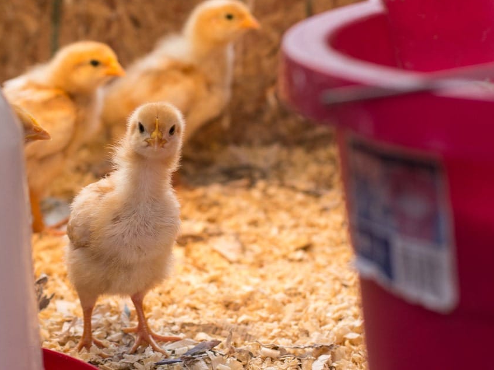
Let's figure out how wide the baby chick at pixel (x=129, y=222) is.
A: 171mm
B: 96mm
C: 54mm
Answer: C
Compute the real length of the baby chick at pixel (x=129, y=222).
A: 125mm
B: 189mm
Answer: A
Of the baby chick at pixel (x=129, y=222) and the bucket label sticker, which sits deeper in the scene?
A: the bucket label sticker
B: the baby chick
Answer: B
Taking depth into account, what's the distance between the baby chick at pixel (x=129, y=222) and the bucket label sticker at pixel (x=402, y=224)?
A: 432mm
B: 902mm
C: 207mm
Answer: C
